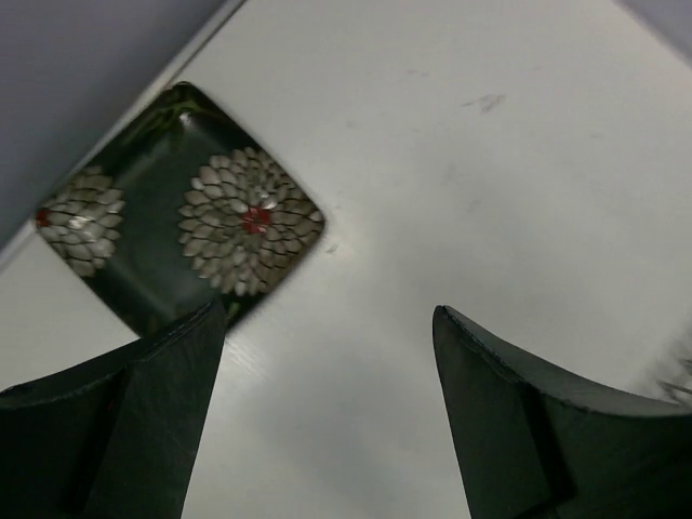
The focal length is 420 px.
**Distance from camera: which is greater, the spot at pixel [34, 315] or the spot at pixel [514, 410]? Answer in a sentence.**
I'd go with the spot at pixel [34, 315].

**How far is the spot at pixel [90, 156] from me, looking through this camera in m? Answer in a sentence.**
The depth is 0.401 m.

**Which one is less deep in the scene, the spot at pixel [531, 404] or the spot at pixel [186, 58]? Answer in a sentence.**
That would be the spot at pixel [531, 404].

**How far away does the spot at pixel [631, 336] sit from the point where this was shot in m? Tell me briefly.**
Depth: 0.419 m.

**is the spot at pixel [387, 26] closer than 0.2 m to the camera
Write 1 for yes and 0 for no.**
0

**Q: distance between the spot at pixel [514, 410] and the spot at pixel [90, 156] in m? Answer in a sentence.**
It's about 0.443 m.

